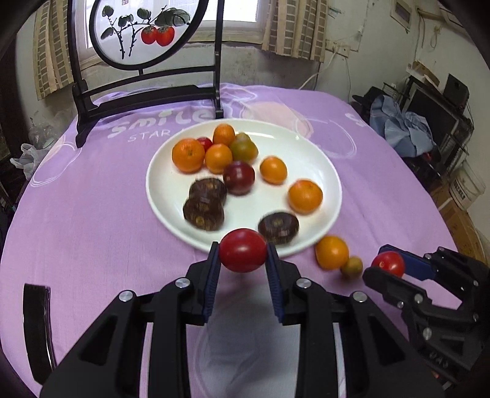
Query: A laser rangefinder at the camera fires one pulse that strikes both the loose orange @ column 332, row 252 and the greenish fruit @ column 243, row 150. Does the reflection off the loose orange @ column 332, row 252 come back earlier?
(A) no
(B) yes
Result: B
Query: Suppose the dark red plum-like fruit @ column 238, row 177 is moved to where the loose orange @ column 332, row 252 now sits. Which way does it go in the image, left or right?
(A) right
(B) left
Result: A
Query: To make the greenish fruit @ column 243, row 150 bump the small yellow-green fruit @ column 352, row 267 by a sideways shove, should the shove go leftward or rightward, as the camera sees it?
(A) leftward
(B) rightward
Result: B
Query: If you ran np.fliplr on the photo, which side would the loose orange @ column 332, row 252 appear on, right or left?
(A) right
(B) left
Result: B
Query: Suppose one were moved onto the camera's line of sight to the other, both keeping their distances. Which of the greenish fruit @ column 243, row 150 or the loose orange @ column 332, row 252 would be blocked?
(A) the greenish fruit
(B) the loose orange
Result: A
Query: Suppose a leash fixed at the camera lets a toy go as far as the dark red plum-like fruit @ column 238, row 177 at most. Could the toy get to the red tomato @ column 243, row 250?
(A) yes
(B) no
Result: A
